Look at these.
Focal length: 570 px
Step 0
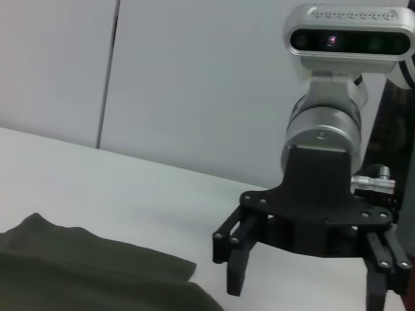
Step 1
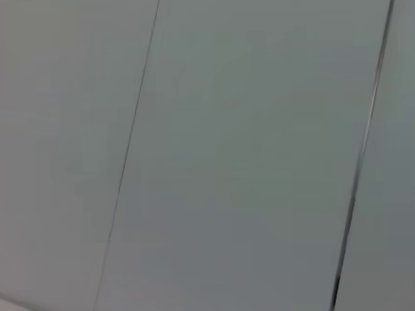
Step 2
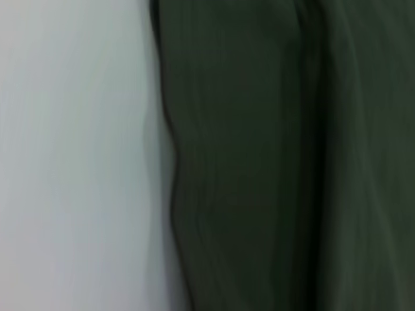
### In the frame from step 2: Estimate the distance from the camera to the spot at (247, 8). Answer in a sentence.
The spot at (247, 8) has a depth from the camera of 10.4 inches.

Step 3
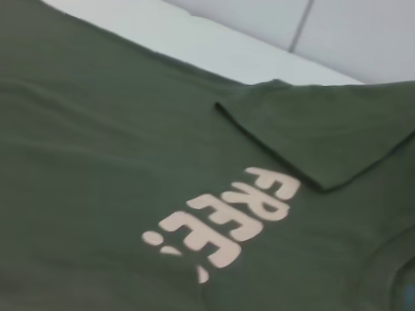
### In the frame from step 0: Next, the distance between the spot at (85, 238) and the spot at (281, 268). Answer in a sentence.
The actual distance between the spot at (85, 238) and the spot at (281, 268) is close to 8.2 inches.

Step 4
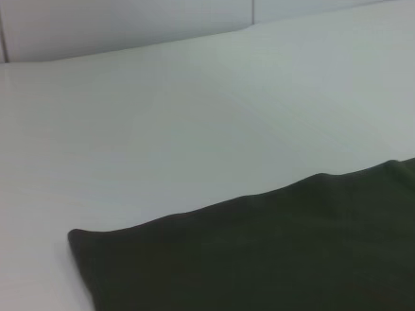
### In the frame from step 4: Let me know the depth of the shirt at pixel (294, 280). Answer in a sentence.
The camera sees the shirt at pixel (294, 280) at a depth of 14.2 inches.

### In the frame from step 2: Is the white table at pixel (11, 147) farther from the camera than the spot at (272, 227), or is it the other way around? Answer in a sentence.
From the camera's viewpoint, the farther of the white table at pixel (11, 147) and the spot at (272, 227) is the spot at (272, 227).

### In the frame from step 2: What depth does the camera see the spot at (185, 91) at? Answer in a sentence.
From where the picture was taken, the spot at (185, 91) is about 8.8 inches away.

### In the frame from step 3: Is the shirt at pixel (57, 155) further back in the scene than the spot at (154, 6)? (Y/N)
N

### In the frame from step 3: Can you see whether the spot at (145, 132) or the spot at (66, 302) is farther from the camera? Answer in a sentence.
Of the spot at (145, 132) and the spot at (66, 302), the one sitting further away is the spot at (145, 132).

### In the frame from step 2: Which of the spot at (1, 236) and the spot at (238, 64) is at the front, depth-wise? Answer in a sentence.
From the camera's viewpoint, the closer of the spot at (1, 236) and the spot at (238, 64) is the spot at (1, 236).

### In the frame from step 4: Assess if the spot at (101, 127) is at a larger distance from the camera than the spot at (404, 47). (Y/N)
N

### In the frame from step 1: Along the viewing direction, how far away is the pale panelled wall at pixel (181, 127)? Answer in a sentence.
The depth of the pale panelled wall at pixel (181, 127) is 38.0 inches.

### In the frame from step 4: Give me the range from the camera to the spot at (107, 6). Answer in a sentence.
Relative to the camera, the spot at (107, 6) sits at a depth of 32.8 inches.

